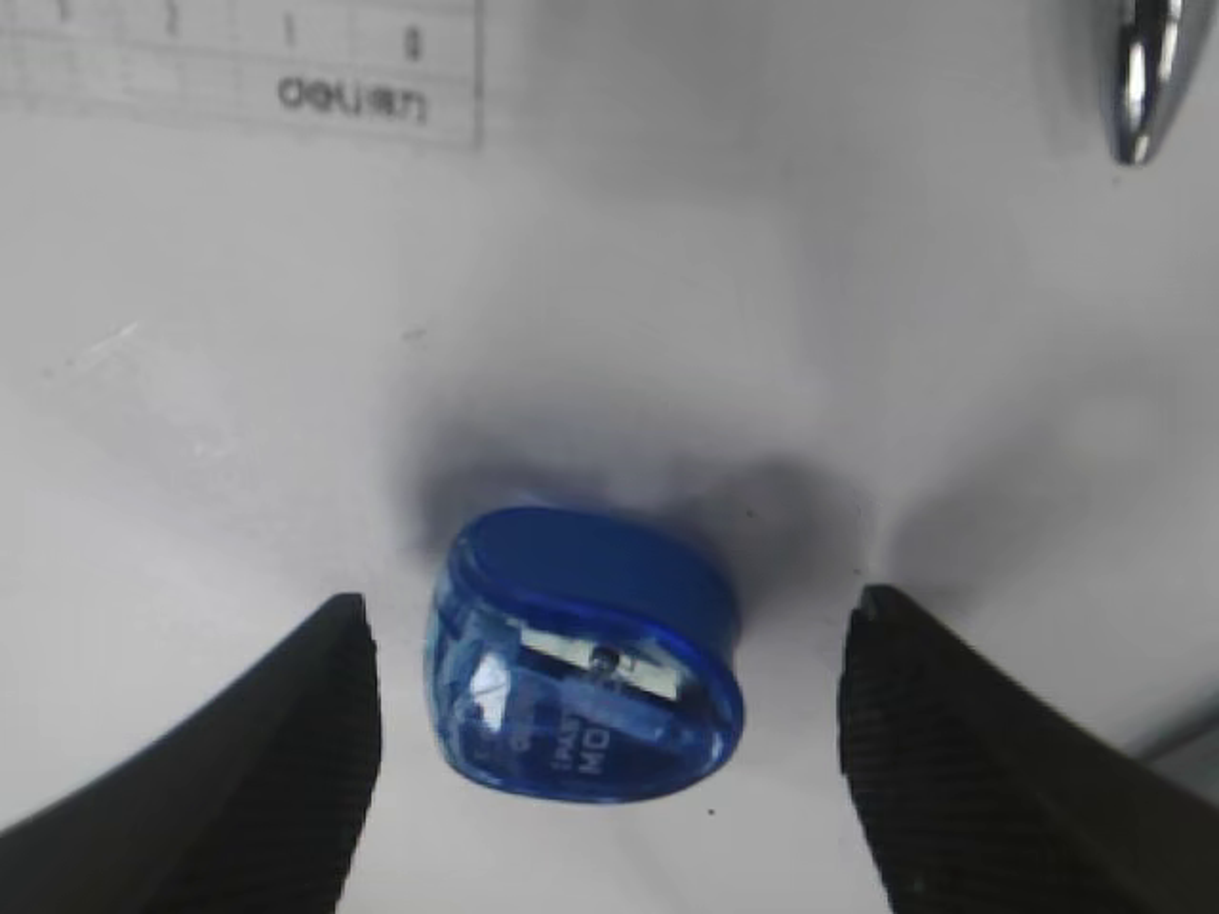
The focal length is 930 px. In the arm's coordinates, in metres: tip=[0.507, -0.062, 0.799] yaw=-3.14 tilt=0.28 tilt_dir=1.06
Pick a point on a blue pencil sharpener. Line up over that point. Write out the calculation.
Blue pencil sharpener: at (579, 659)
Spot straight below the gripper: (604, 616)
Gap right in the picture ≈ -0.002 m
Gap up in the picture ≈ 0.003 m
Picture right, in the arm's axes = (cos(yaw), sin(yaw)) = (cos(-3.14), sin(-3.14)) = (-1.000, -0.002)
Picture up, in the arm's axes = (-sin(yaw), cos(yaw)) = (0.002, -1.000)
Move = gap right · picture right + gap up · picture up = -0.002 · (-1.000, -0.002) + 0.003 · (0.002, -1.000) = (0.002, -0.003) m
New position = tip + move = (0.507, -0.062) + (0.002, -0.003) = (0.509, -0.065) m
Distance to move = √(0.002² + (-0.003)²) = 0.004 m
Lined up before the move (within 0.02 m)? 0.004 < 0.02, so yes
